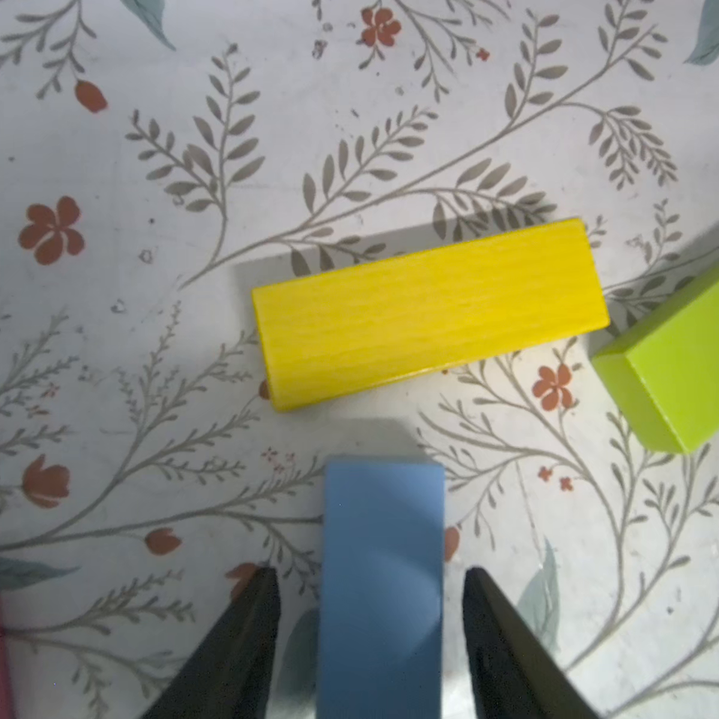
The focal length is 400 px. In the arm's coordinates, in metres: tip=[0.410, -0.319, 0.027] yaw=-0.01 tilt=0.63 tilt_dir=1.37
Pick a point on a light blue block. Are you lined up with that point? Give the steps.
Light blue block: pixel (382, 591)
Where the gripper would land, going straight down: (368, 586)
Offset right in the picture ≈ 0.003 m
Offset up in the picture ≈ 0.000 m
Picture right, in the arm's axes = (cos(yaw), sin(yaw)) = (cos(-0.01), sin(-0.01)) = (1.000, -0.010)
Picture up, in the arm's axes = (-sin(yaw), cos(yaw)) = (0.010, 1.000)
Move = offset right × picture right + offset up × picture up = 0.003 × (1.000, -0.010) + 0.000 × (0.010, 1.000) = (0.003, 0.000) m
Target = tip + move = (0.410, -0.319) + (0.003, 0.000) = (0.413, -0.319) m
Length of the move = √(0.003² + 0.000²) = 0.003 m
Lined up (within 0.02 m)? 0.003 < 0.02, so yes
